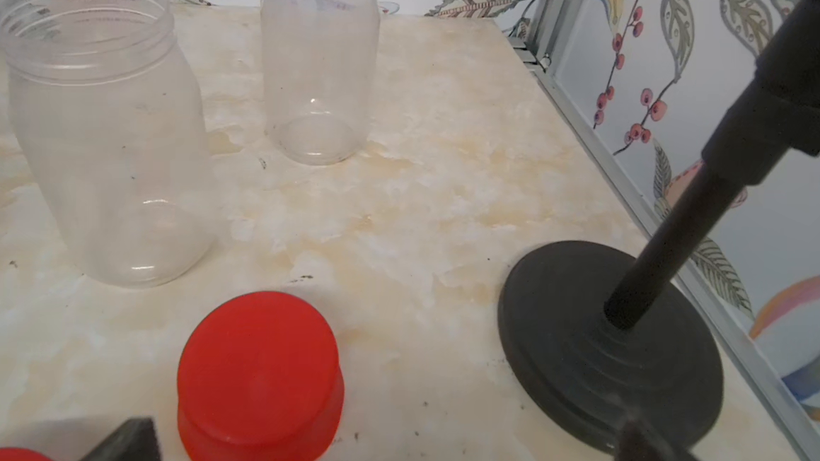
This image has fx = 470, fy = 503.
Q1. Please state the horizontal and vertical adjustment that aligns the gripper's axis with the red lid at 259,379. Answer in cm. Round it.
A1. 5 cm left; 7 cm down

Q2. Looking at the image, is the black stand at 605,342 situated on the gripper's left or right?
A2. right

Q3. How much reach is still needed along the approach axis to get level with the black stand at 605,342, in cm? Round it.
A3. approx. 12 cm

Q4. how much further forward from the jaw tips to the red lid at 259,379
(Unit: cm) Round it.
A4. approx. 8 cm

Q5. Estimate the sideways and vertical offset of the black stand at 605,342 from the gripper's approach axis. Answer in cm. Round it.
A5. 11 cm right; 9 cm down

